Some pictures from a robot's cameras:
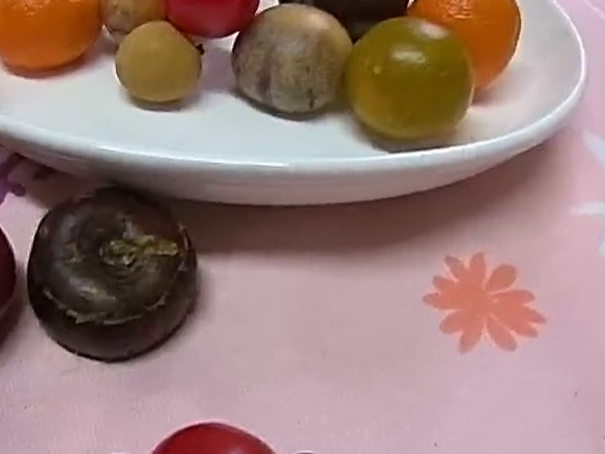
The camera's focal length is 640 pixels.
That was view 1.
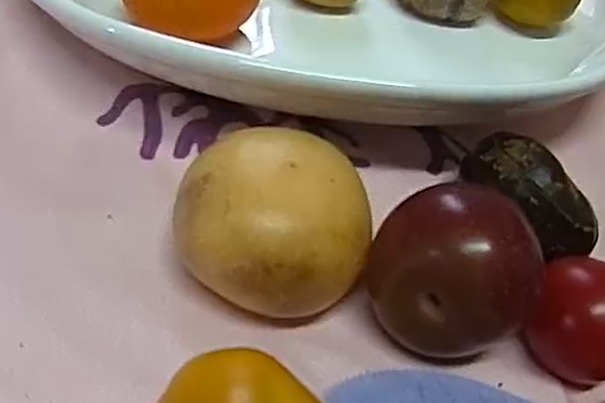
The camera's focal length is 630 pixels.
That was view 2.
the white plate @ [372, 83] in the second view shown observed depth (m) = 0.14
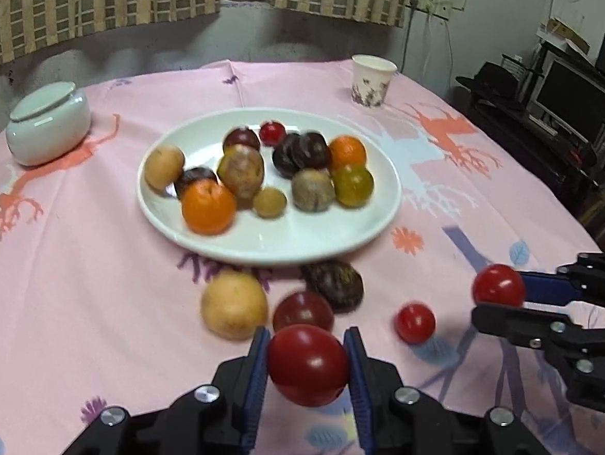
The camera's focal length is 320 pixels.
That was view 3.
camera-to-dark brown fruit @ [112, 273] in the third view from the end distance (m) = 0.15
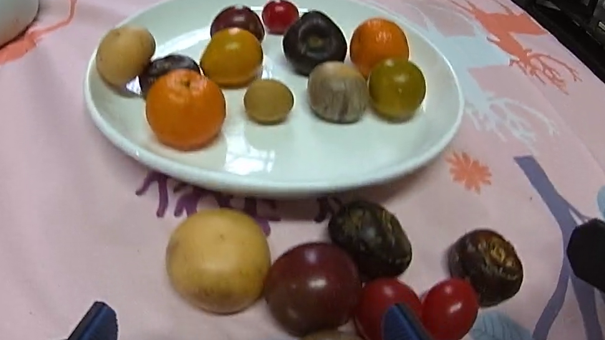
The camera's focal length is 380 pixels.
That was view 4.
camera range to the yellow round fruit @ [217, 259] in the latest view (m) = 0.15
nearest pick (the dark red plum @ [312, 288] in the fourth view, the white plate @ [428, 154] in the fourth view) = dark red plum
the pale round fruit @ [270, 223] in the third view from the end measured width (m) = 0.04
